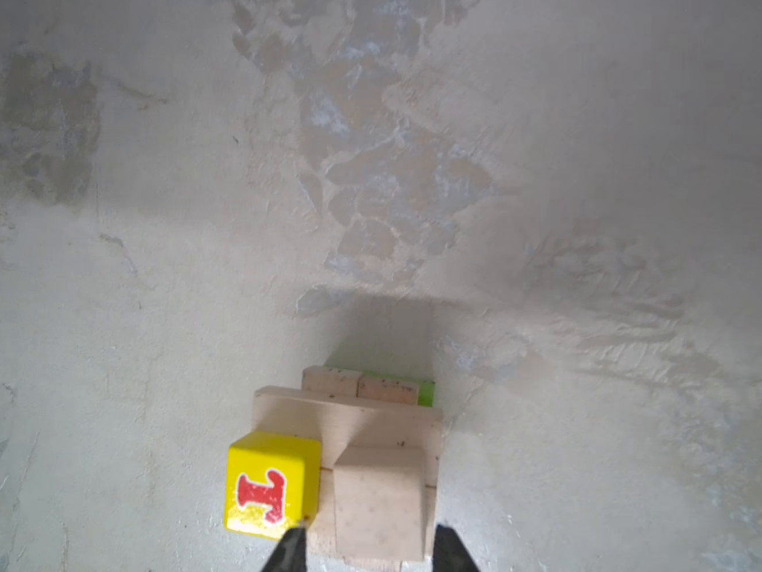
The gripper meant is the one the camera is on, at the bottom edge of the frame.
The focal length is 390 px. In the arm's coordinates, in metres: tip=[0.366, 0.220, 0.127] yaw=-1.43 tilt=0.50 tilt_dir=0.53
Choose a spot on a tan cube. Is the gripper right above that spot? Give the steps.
Tan cube: at (380, 508)
Going straight down, the gripper lands at: (386, 498)
Error right in the picture ≈ -0.003 m
Error up in the picture ≈ -0.004 m
Picture right, in the arm's axes = (cos(yaw), sin(yaw)) = (cos(-1.43), sin(-1.43)) = (0.140, -0.990)
Picture up, in the arm's axes = (-sin(yaw), cos(yaw)) = (0.990, 0.140)
Move = error right × picture right + error up × picture up = -0.003 × (0.140, -0.990) + (-0.004) × (0.990, 0.140) = (-0.004, 0.002) m
Goal = tip + move = (0.366, 0.220) + (-0.004, 0.002) = (0.362, 0.222) m
Distance to move = √((-0.004)² + 0.002²) = 0.004 m
Lined up (within 0.02 m)? 0.004 < 0.02, so yes
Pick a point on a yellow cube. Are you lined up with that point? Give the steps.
Yellow cube: at (272, 491)
Going straight down, the gripper lands at: (386, 498)
Error right in the picture ≈ -0.041 m
Error up in the picture ≈ -0.001 m
Picture right, in the arm's axes = (cos(yaw), sin(yaw)) = (cos(-1.43), sin(-1.43)) = (0.140, -0.990)
Picture up, in the arm's axes = (-sin(yaw), cos(yaw)) = (0.990, 0.140)
Move = error right × picture right + error up × picture up = -0.041 × (0.140, -0.990) + (-0.001) × (0.990, 0.140) = (-0.007, 0.040) m
Goal = tip + move = (0.366, 0.220) + (-0.007, 0.040) = (0.359, 0.260) m
Distance to move = √((-0.007)² + 0.040²) = 0.041 m
Lined up (within 0.02 m)? 0.041 ≥ 0.02, so no
